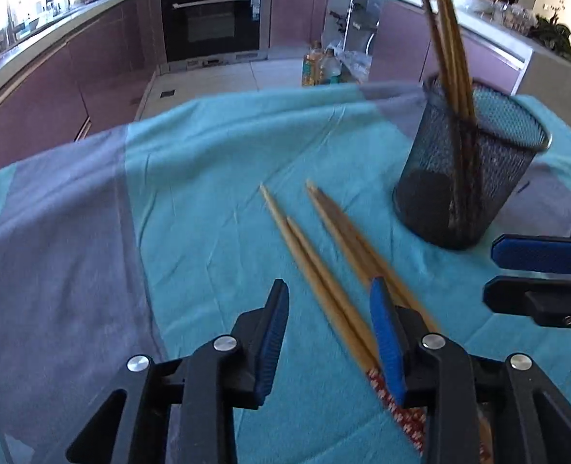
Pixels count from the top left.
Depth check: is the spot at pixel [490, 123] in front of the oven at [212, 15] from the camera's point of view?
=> yes
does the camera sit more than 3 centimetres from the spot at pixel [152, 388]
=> yes
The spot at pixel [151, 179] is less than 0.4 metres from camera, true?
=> yes
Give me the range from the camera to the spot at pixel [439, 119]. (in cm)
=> 12.2
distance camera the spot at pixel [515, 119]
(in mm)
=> 135
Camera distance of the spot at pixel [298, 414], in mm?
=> 117
